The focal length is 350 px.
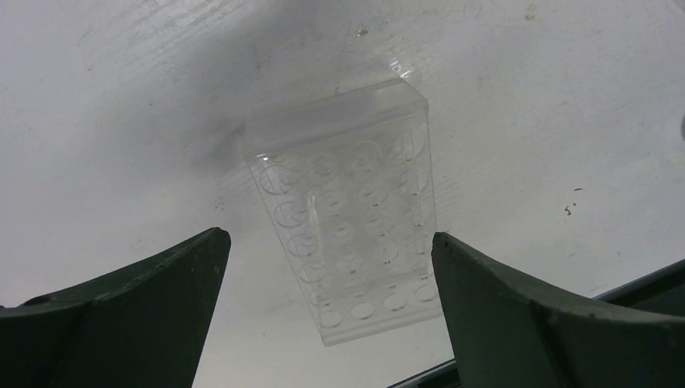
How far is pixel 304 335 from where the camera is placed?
255mm

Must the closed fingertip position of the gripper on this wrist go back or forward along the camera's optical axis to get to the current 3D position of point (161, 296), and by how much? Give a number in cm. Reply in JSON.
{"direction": "back", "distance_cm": 5.3}

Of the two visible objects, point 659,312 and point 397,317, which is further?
point 659,312

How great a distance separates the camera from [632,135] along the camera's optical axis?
0.653 feet

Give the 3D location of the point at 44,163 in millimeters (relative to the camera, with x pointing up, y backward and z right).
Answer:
(16, -161, -139)

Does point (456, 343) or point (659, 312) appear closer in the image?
point (456, 343)

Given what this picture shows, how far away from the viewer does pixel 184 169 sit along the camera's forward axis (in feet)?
0.57

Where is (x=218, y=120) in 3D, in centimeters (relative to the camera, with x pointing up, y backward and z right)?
(3.6, -16.2, -5.7)

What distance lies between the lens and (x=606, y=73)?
0.578 ft

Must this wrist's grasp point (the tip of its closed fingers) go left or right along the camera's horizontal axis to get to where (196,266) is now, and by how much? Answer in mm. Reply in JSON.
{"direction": "left", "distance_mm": 44}

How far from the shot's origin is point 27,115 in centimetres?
14.9

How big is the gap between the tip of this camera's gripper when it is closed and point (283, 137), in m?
0.06

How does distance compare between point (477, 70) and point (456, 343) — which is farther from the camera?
point (477, 70)

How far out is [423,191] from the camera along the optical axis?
0.20 m

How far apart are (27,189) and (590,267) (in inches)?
13.96

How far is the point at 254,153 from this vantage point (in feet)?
0.57

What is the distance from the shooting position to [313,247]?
211 millimetres

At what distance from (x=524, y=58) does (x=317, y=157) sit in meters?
0.11

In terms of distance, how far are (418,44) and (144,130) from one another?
0.429ft

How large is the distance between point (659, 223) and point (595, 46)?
156 mm

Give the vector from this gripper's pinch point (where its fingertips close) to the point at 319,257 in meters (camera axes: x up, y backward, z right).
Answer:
(-0.019, -0.066, -0.008)

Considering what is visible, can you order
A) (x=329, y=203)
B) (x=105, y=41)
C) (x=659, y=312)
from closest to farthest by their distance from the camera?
(x=105, y=41)
(x=329, y=203)
(x=659, y=312)

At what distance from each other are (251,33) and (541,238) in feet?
0.71

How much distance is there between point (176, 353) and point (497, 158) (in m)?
0.18

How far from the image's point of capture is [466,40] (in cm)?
15.8

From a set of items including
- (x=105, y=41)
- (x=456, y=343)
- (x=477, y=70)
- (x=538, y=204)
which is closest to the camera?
(x=456, y=343)

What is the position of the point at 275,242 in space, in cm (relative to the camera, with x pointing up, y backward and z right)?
(-2.6, -20.5, -3.8)
